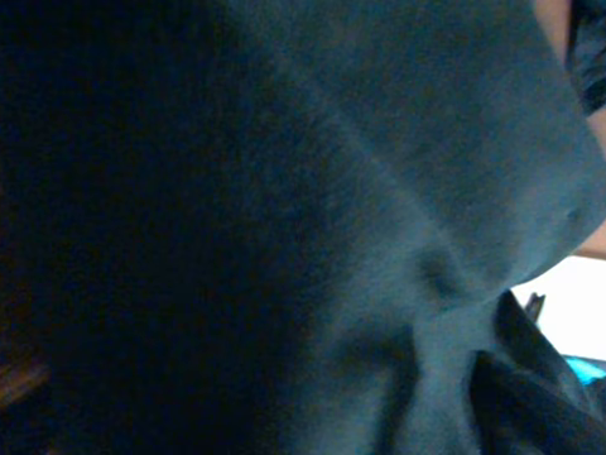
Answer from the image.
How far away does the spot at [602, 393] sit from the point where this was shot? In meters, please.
About 0.487 m
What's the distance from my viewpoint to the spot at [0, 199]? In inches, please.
About 2.9 in
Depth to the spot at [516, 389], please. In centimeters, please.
About 7.6 cm
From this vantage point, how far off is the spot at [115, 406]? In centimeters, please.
About 8.5 cm
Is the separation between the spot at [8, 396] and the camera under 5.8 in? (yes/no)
Yes
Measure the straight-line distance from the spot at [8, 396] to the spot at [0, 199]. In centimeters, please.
About 3.8 cm
